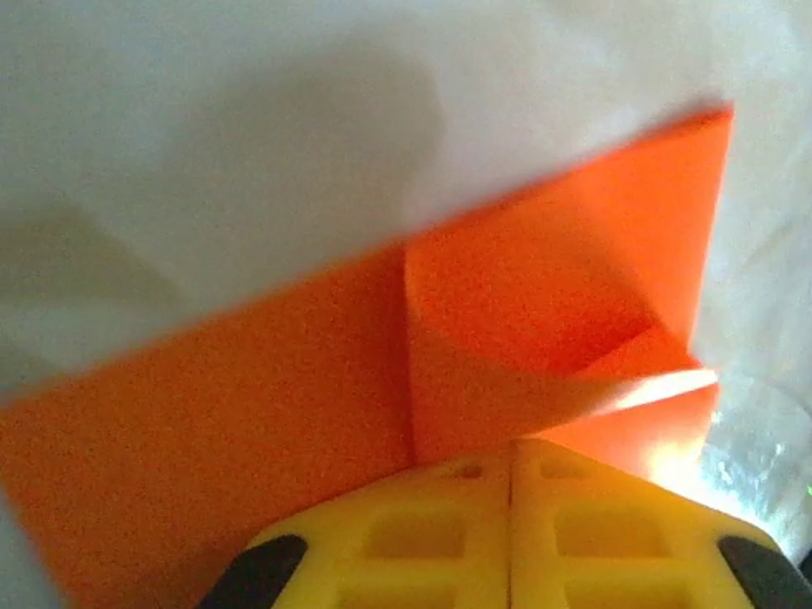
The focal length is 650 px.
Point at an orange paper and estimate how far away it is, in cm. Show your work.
Position in the image: (536, 315)
Endpoints: (45, 559), (699, 285)
Size in pixels = √((699 - 45)² + (559 - 285)²) = 709 px
Physical size ≈ 9.4 cm
Distance = focal length · physical size / size in pixels = 650 · 9.4 / 709 = 8.6 cm
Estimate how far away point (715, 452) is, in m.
0.168
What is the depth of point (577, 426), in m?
0.096
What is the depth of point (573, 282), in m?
0.088
